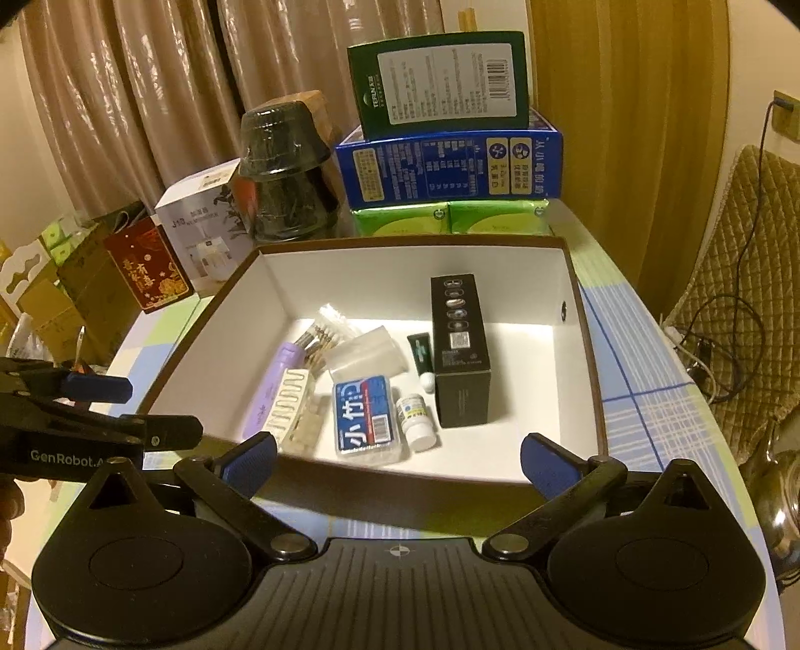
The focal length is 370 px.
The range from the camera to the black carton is 30 cm.
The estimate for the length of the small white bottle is 5 cm.
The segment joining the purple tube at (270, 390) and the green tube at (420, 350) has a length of 16 cm.
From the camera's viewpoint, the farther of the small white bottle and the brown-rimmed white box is the small white bottle.
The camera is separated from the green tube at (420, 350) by 39 cm.
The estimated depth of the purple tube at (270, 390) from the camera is 36 cm.
